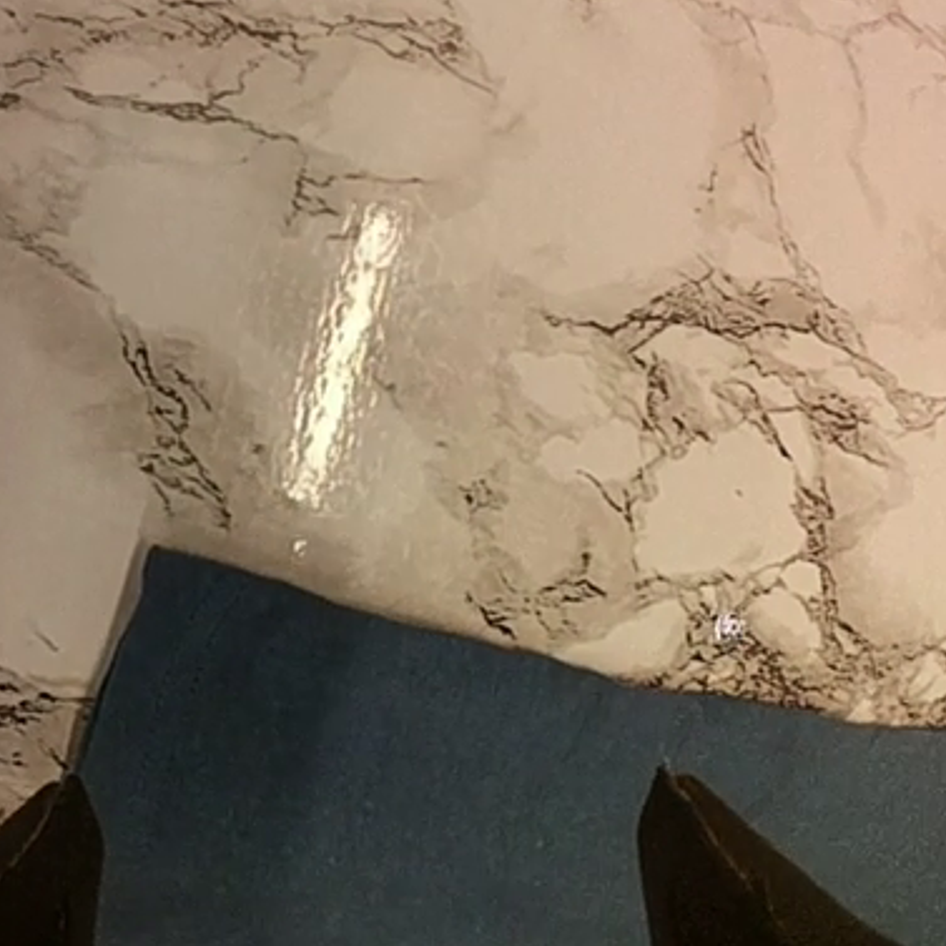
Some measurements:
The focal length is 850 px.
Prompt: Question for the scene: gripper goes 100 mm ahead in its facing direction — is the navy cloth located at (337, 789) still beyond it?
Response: no

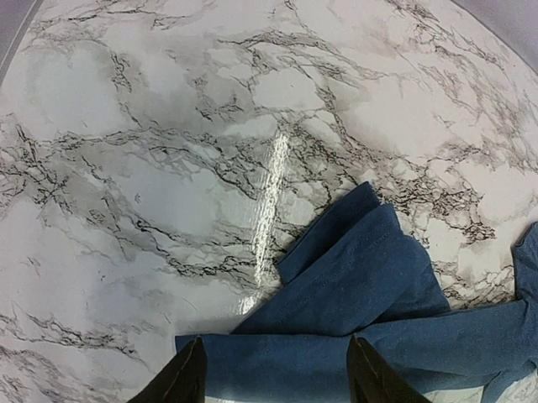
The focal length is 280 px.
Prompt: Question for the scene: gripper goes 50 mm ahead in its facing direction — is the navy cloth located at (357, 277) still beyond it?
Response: yes

